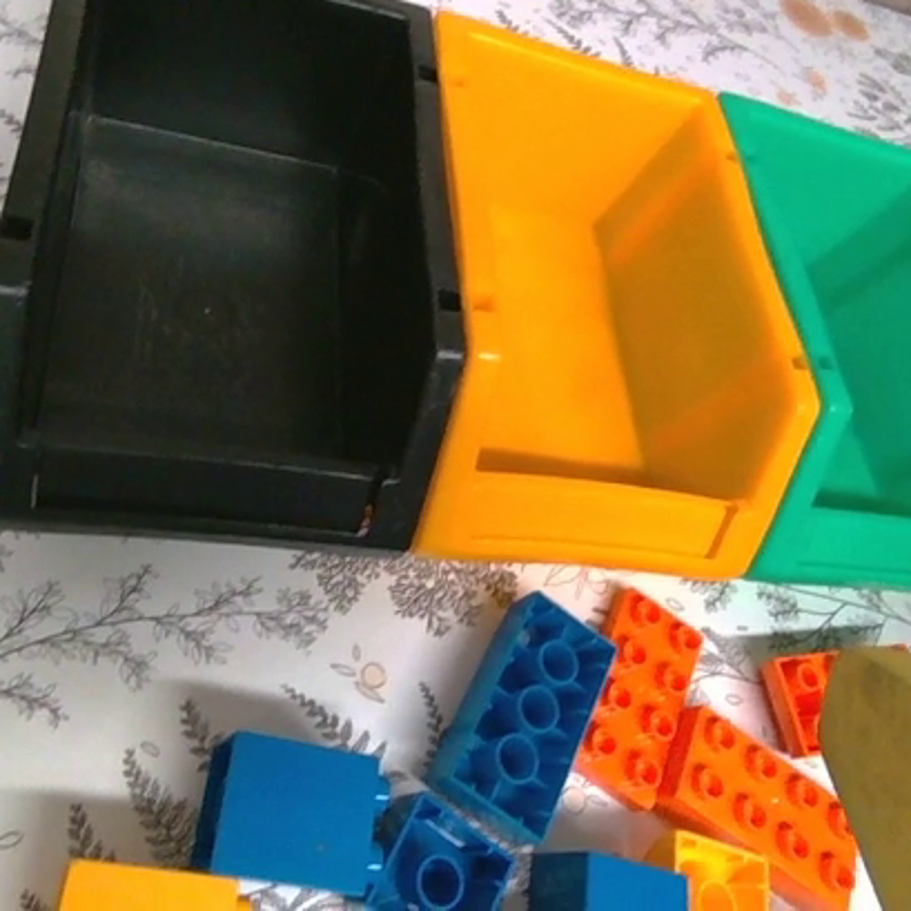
- Would the left-right distance between the red-orange lego @ [729, 787] and the blue lego @ [511, 742] start shrinking if the red-orange lego @ [729, 787] rolled toward the right of the picture?
(A) no (B) yes
- A
- If a cover slid in from the right edge of the image, would the blue lego @ [511, 742] be hidden after or before the red-orange lego @ [729, 787]?
(A) before (B) after
- B
- Assuming x increases rightward, does the yellow-orange bin @ [635, 415] have a larger x-coordinate than the image's centre pixel?
(A) no (B) yes
- B
